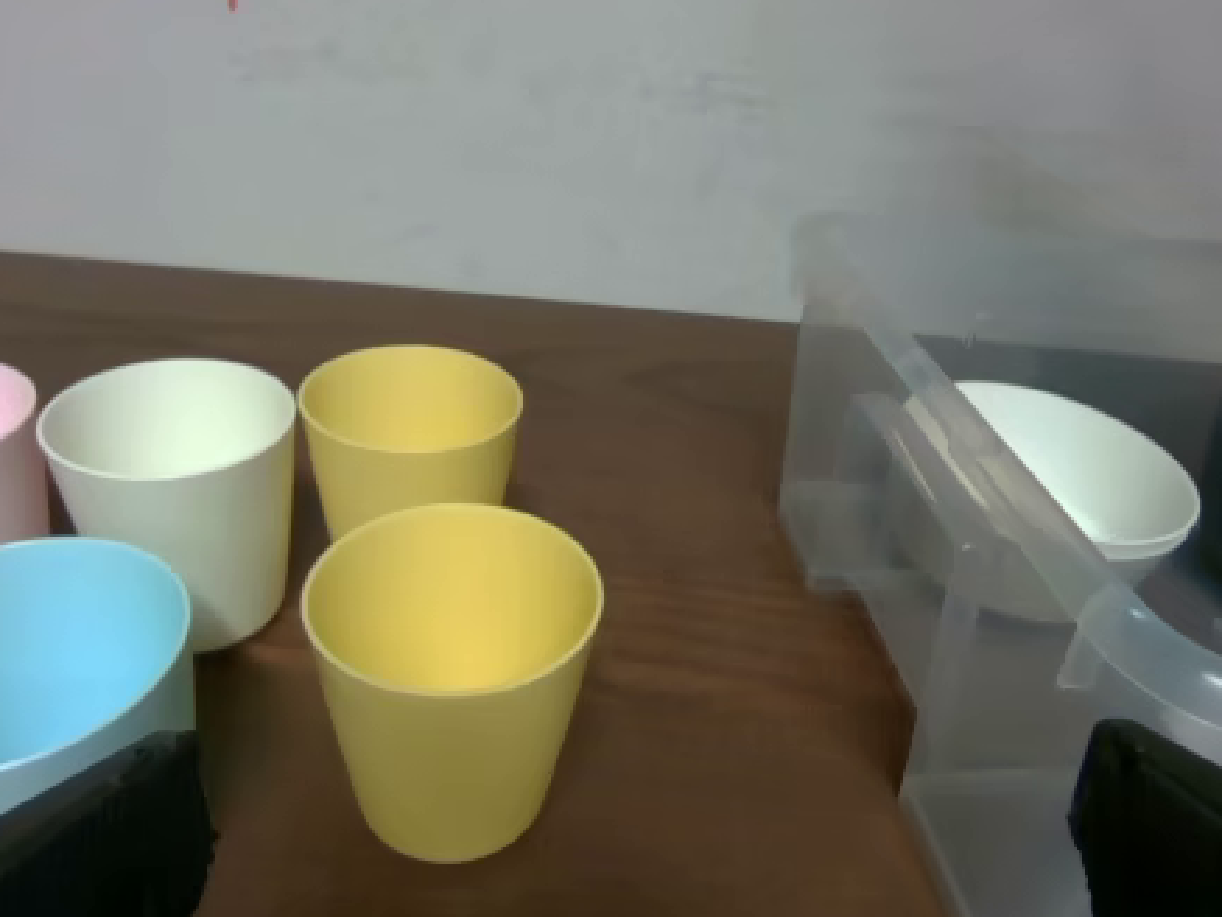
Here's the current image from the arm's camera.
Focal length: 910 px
the yellow cup located at (x=454, y=594) physical width: 6.8 centimeters
closer one (the yellow cup located at (x=454, y=594), the pale white cup located at (x=166, y=434)): The yellow cup
longest side of the yellow cup located at (x=454, y=594): 9.8 centimeters
